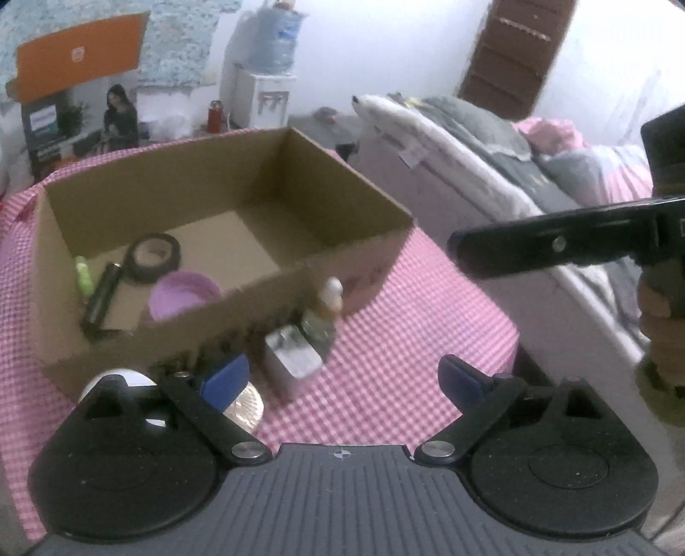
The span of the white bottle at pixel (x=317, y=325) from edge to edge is 25 mm.
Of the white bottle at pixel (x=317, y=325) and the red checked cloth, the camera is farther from the red checked cloth.
